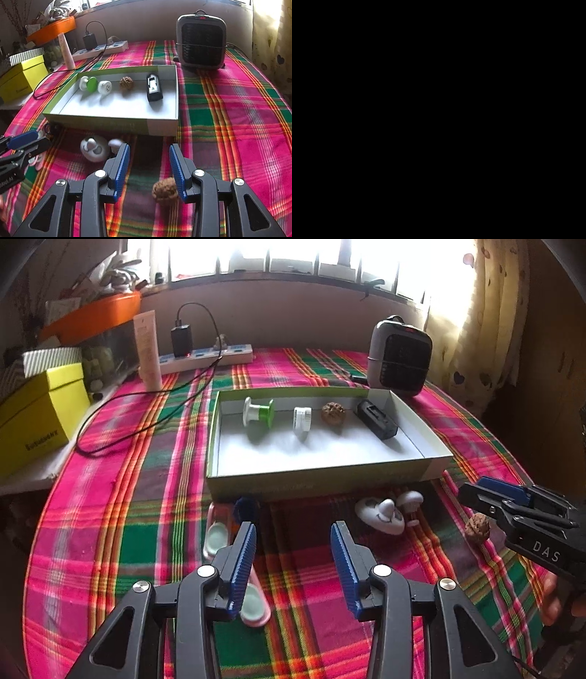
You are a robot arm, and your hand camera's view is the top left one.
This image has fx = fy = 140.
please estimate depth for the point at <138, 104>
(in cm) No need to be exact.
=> 24
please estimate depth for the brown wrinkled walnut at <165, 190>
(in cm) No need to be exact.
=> 11
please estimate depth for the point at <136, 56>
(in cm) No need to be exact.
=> 40
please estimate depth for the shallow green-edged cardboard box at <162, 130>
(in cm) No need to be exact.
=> 17
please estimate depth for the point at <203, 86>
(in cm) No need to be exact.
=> 25
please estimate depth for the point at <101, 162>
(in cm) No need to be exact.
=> 17
